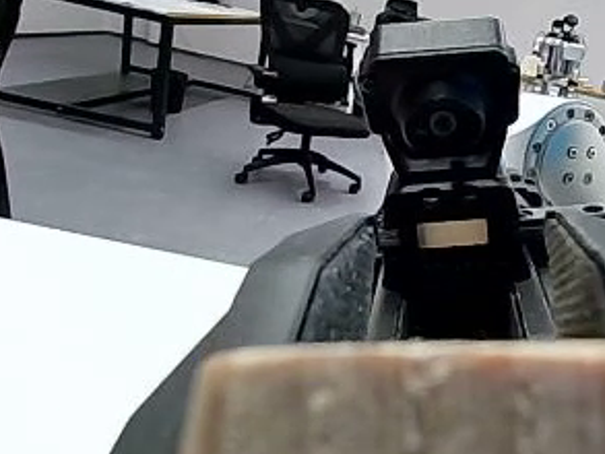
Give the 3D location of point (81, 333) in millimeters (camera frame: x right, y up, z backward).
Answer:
(-173, -84, -568)

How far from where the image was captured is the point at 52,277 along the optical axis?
2.110ft

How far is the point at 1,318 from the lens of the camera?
57.3cm

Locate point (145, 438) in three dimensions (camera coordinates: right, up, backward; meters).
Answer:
(-0.015, -0.021, -0.069)

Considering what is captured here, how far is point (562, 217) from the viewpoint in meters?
0.097

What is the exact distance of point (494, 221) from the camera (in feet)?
0.523

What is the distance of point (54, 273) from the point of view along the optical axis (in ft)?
2.140

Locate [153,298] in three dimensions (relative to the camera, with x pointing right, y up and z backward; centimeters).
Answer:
(-13.2, -6.5, -63.1)

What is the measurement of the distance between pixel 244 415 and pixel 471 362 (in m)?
0.020

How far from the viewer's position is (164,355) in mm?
555

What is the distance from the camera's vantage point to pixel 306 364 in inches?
2.29

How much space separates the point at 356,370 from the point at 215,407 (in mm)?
13

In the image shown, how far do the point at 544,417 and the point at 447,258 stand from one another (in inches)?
4.34

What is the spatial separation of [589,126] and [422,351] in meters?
0.265

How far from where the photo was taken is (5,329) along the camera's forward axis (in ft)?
1.844

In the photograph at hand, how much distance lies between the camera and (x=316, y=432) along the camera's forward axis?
0.183 feet
